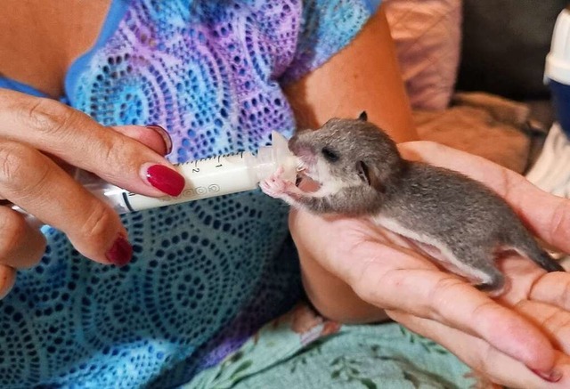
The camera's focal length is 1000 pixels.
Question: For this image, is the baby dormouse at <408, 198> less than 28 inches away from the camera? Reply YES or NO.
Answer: YES

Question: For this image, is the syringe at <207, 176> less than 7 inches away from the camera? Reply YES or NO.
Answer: NO

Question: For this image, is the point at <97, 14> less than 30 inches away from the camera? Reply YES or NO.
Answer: YES

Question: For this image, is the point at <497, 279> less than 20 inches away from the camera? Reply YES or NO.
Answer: YES

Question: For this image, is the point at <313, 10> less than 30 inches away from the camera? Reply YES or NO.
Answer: YES

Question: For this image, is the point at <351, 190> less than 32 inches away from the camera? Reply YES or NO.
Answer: YES

